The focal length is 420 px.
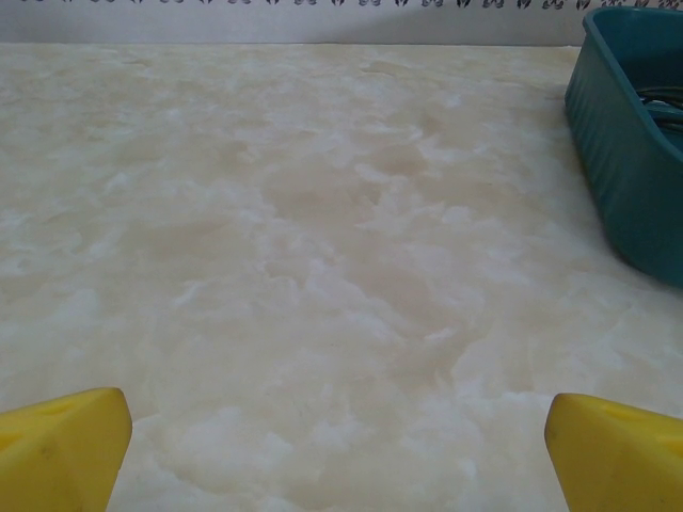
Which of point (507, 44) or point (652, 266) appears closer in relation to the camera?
point (652, 266)

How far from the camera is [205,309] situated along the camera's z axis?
19.2 centimetres

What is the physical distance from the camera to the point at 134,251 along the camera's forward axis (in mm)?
215

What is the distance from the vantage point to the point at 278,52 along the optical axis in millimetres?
391

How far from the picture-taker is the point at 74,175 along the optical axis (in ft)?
0.841

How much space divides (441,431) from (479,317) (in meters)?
0.059

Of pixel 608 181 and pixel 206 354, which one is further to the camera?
pixel 608 181

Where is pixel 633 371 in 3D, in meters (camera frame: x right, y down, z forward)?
(0.129, 0.048, 0.178)

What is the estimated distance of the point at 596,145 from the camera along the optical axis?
251 mm

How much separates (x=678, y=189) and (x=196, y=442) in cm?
22.1

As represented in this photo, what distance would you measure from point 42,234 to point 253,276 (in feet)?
0.390

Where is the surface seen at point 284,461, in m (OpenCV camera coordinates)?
(-0.018, 0.072, 0.149)

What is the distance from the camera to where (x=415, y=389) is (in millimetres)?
170

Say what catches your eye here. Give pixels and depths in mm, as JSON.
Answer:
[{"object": "teal bin", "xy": [630, 160], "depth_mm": 206}]

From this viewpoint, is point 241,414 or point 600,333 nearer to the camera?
point 241,414

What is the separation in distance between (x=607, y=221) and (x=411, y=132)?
0.140 metres

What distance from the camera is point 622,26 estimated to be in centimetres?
31.3

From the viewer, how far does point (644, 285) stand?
8.35 inches
